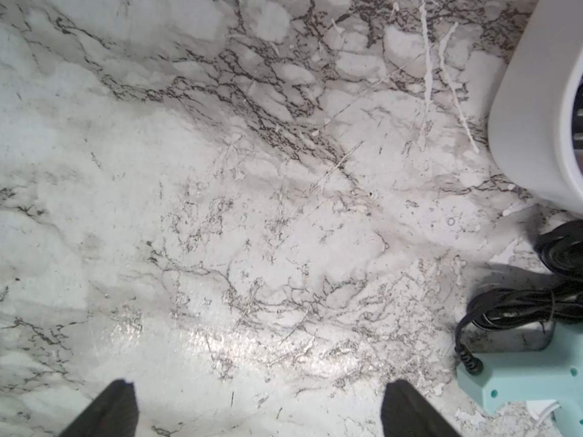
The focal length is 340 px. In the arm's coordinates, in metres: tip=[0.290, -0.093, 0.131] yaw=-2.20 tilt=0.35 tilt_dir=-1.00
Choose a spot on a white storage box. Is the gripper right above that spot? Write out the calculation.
White storage box: pixel (533, 111)
Going straight down, the gripper lands at: (227, 260)
Error right in the picture ≈ 0.154 m
Error up in the picture ≈ 0.082 m
Picture right, in the arm's axes = (cos(yaw), sin(yaw)) = (cos(-2.20), sin(-2.20)) = (-0.589, -0.808)
Picture up, in the arm's axes = (-sin(yaw), cos(yaw)) = (0.808, -0.589)
Move = error right × picture right + error up × picture up = 0.154 × (-0.589, -0.808) + 0.082 × (0.808, -0.589) = (-0.024, -0.173) m
New position = tip + move = (0.290, -0.093) + (-0.024, -0.173) = (0.266, -0.266) m
Distance to move = √((-0.024)² + (-0.173)²) = 0.175 m
Lined up (within 0.02 m)? 0.175 ≥ 0.02, so no
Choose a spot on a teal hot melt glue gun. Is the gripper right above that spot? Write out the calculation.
Teal hot melt glue gun: pixel (567, 373)
Going straight down, the gripper lands at: (227, 260)
Error right in the picture ≈ 0.219 m
Error up in the picture ≈ -0.072 m
Picture right, in the arm's axes = (cos(yaw), sin(yaw)) = (cos(-2.20), sin(-2.20)) = (-0.589, -0.808)
Picture up, in the arm's axes = (-sin(yaw), cos(yaw)) = (0.808, -0.589)
Move = error right × picture right + error up × picture up = 0.219 × (-0.589, -0.808) + (-0.072) × (0.808, -0.589) = (-0.187, -0.135) m
New position = tip + move = (0.290, -0.093) + (-0.187, -0.135) = (0.103, -0.228) m
Distance to move = √((-0.187)² + (-0.135)²) = 0.231 m
Lined up (within 0.02 m)? 0.231 ≥ 0.02, so no
